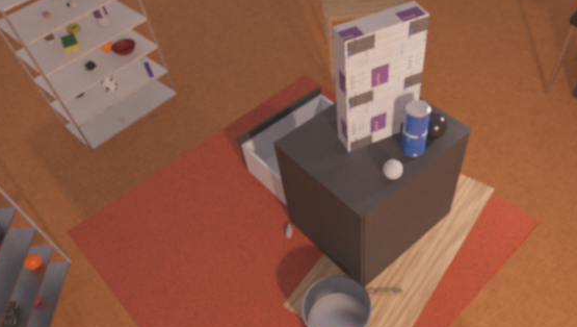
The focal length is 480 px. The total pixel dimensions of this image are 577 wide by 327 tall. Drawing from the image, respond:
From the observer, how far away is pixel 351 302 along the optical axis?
1.232 meters

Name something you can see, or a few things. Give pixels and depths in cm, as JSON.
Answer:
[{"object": "ball", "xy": [437, 125], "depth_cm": 107.4}, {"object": "pot", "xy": [337, 319], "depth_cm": 120.8}]

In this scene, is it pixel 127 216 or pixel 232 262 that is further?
pixel 127 216

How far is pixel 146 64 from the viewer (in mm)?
2724

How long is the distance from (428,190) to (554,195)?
1330mm

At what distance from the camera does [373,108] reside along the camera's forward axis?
1.059 m

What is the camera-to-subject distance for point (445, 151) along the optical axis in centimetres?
109.5

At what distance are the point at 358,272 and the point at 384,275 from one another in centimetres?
11.2

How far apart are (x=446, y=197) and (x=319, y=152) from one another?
40.7 centimetres

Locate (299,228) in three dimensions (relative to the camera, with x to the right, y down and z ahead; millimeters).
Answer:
(36, 191, 1394)

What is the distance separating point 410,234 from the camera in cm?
125.9

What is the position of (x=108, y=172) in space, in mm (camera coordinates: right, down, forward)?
(-932, 49, 2581)

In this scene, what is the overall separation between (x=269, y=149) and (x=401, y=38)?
710 mm

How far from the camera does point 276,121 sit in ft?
4.993

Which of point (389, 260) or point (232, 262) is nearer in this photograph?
point (389, 260)

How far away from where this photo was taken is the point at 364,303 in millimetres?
1207

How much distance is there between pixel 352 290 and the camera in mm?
1215

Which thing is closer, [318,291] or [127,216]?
[318,291]
